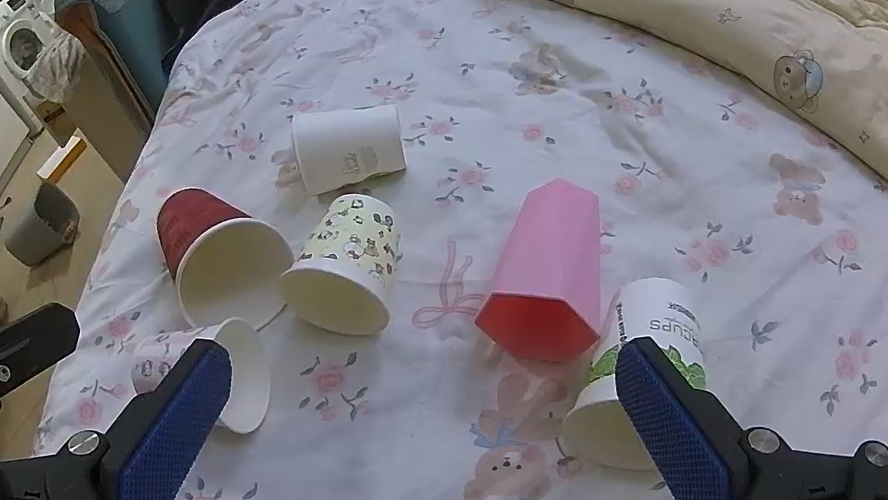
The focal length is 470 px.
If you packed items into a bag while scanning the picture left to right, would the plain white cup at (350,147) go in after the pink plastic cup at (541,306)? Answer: no
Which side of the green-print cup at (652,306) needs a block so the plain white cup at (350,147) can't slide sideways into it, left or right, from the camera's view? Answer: left
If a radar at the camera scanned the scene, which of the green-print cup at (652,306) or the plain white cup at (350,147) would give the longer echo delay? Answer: the plain white cup
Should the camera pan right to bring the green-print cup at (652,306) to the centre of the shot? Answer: yes
